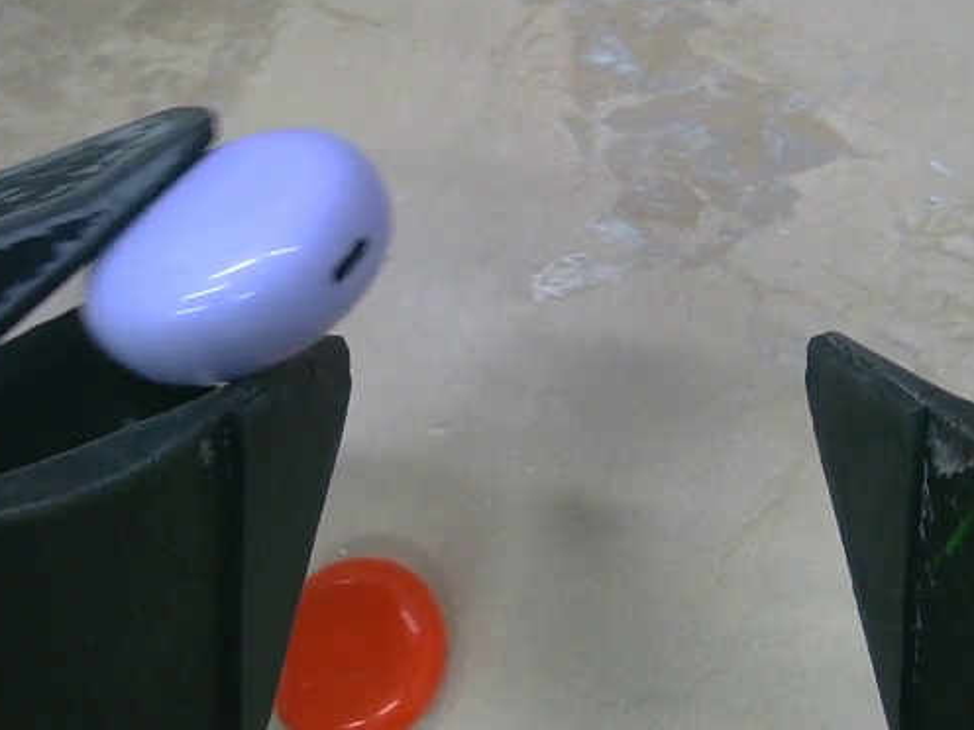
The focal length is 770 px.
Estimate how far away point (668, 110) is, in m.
0.276
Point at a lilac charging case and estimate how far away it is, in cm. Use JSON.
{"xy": [262, 248], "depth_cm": 11.1}
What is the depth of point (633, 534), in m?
0.224
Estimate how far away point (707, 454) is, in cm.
23.0
